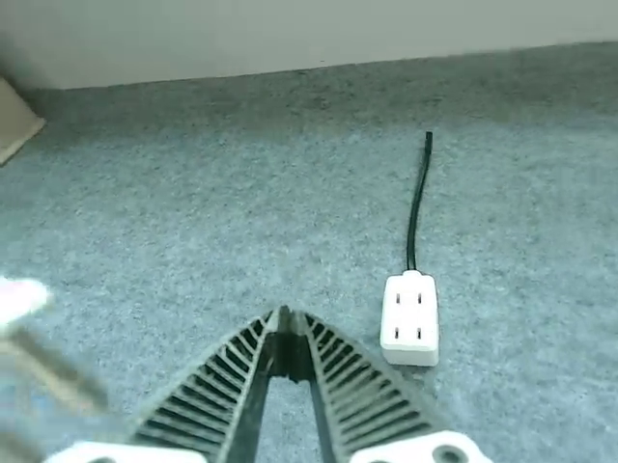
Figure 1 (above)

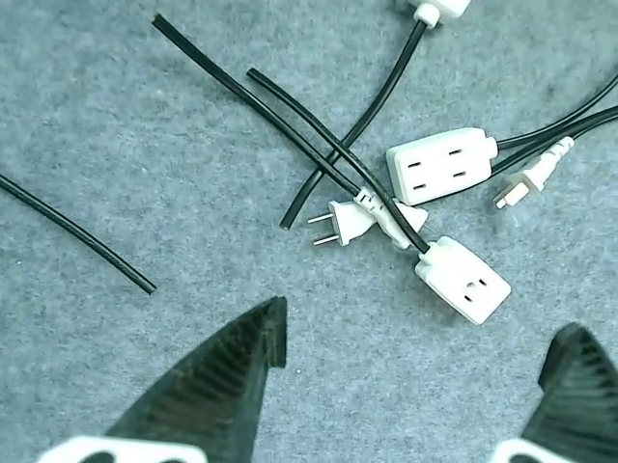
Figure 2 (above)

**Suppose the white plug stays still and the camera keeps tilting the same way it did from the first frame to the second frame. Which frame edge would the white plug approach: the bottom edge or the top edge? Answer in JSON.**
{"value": "the top edge"}

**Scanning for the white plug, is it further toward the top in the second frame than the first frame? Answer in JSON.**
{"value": "yes"}

